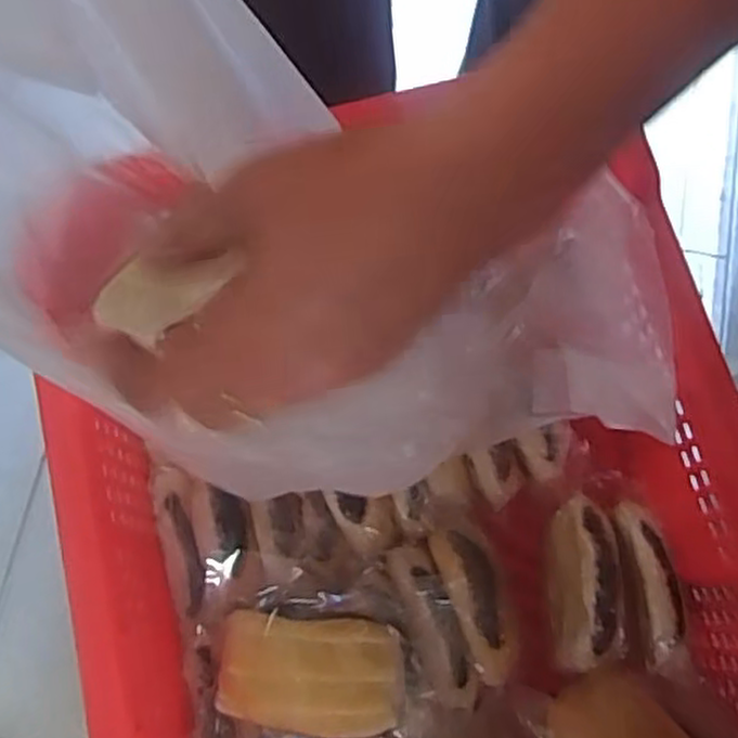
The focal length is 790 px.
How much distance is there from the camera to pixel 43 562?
31.12 inches

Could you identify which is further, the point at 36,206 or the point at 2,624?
the point at 2,624

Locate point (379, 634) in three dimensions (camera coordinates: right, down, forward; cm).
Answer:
(0.6, 15.6, 46.5)

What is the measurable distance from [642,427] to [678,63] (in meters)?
0.288

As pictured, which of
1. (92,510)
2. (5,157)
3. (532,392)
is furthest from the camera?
(532,392)

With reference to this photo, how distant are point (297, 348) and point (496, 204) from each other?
0.253 ft

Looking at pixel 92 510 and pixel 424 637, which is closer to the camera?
pixel 92 510

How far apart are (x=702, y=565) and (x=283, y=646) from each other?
25.8cm

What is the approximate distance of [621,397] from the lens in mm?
495

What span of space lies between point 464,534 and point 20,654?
1.601 feet

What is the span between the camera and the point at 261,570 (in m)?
0.512

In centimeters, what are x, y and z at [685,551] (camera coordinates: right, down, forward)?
(19.9, 11.5, 49.6)

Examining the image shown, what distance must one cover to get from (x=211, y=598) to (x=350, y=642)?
98 mm

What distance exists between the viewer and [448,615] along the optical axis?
0.493 m

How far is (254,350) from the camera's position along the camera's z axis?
250mm

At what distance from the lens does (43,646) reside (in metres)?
0.768

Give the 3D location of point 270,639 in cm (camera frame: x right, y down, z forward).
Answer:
(-5.7, 15.8, 46.2)

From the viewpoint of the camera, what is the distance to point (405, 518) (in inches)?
20.70

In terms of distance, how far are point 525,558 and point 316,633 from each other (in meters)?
0.182

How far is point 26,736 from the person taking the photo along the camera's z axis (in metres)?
0.733

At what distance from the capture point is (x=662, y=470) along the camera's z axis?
1.633 ft

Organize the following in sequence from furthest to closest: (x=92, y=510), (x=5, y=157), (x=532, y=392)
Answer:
(x=532, y=392)
(x=92, y=510)
(x=5, y=157)
